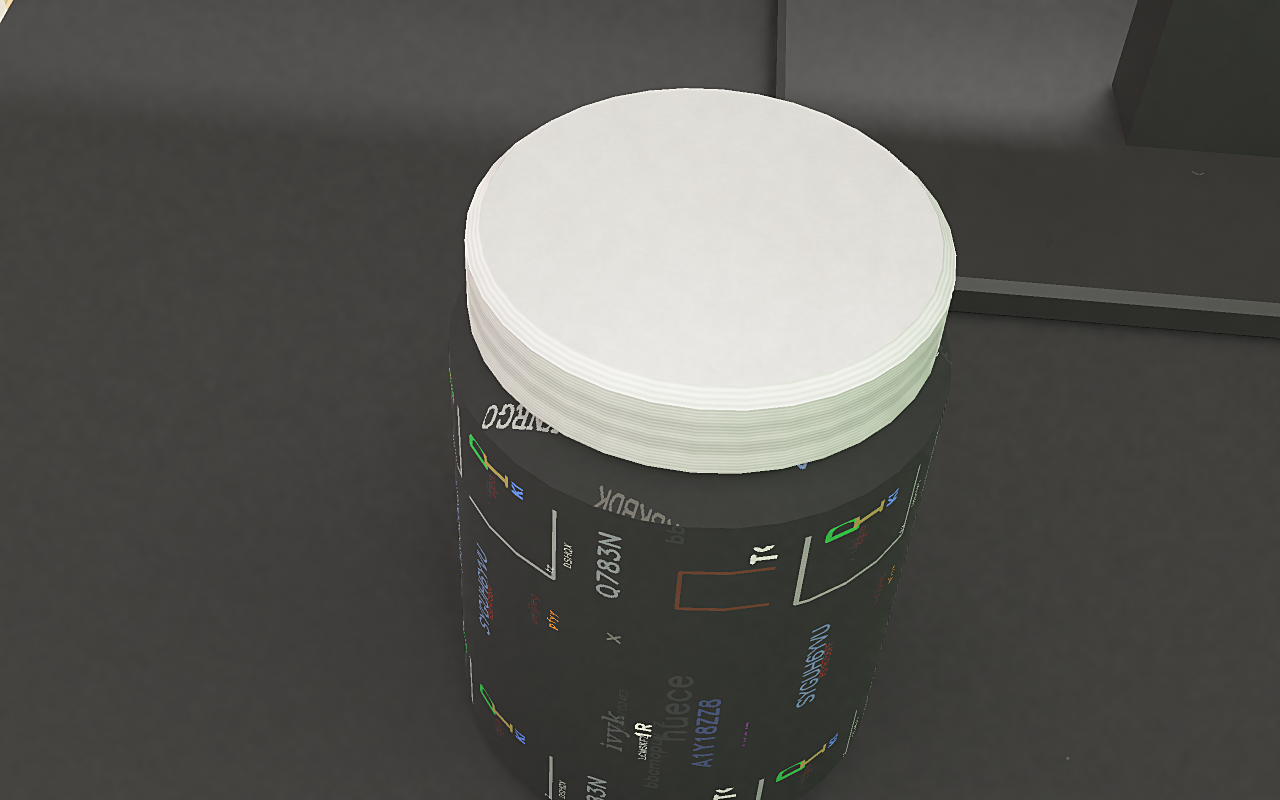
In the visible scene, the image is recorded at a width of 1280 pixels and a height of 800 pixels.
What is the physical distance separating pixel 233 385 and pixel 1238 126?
234 millimetres

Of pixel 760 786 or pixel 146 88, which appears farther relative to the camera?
pixel 146 88

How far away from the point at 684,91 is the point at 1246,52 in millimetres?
186

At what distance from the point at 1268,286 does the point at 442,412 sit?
7.00 inches

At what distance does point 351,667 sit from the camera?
0.901 feet

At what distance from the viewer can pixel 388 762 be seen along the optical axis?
0.26 meters

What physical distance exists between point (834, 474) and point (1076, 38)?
247 mm

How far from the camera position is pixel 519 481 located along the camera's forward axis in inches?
8.01

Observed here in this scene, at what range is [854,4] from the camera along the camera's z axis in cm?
41.3

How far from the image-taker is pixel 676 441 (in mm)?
189

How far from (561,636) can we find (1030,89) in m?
0.23

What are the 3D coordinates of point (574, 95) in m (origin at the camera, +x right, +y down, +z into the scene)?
(-0.016, -0.076, 0.396)

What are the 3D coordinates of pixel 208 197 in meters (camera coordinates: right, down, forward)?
(-0.098, -0.046, 0.361)

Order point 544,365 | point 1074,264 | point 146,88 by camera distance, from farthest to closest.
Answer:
point 146,88
point 1074,264
point 544,365

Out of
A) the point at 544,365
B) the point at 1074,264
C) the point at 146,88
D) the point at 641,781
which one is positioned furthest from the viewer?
the point at 146,88

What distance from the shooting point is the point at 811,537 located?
201mm

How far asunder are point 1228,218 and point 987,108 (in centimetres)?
6.2

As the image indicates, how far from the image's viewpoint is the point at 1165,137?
0.37 m

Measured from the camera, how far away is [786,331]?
0.19 meters

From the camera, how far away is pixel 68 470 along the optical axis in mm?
303

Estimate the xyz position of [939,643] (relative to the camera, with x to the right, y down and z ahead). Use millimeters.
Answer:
(53, 43, 284)

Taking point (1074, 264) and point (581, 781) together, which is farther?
point (1074, 264)
